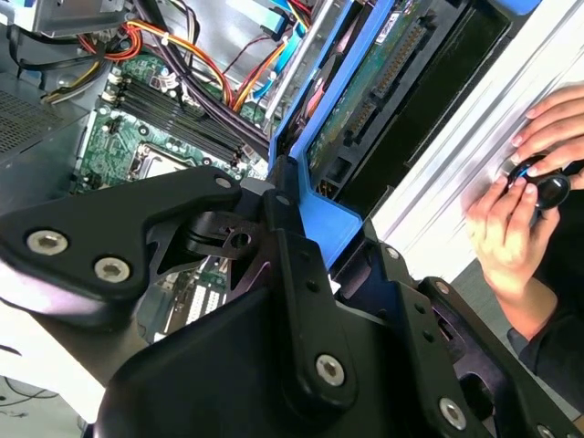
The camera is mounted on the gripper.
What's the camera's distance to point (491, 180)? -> 0.453 m
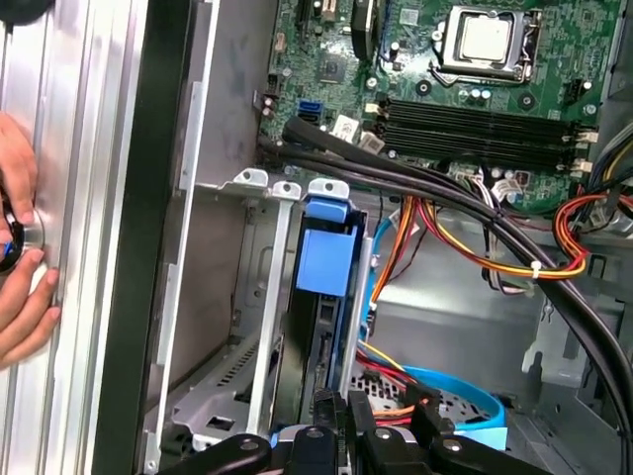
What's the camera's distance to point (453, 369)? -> 0.317 m
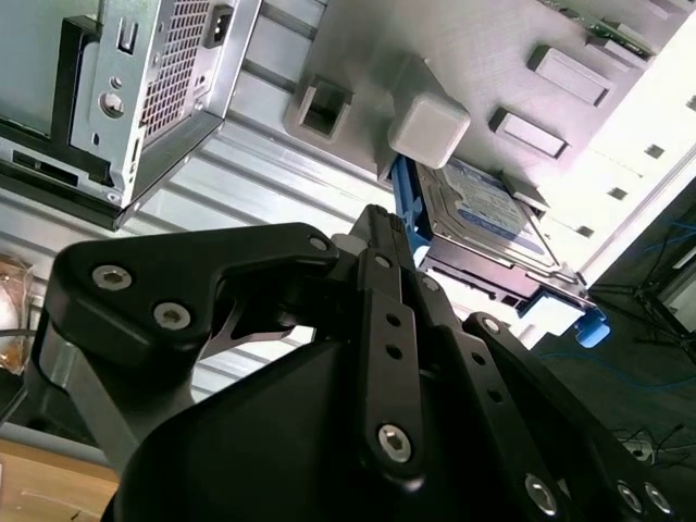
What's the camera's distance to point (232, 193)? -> 0.368 m
